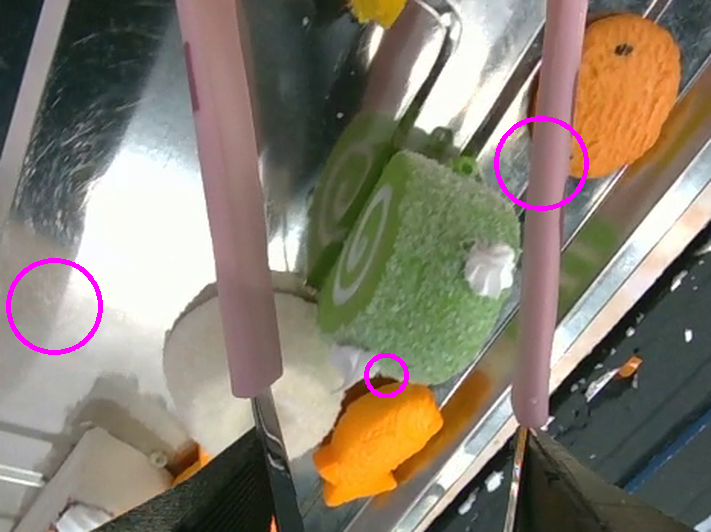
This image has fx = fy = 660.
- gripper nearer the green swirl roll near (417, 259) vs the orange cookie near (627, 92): the green swirl roll
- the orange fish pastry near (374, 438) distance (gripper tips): 7.3 cm
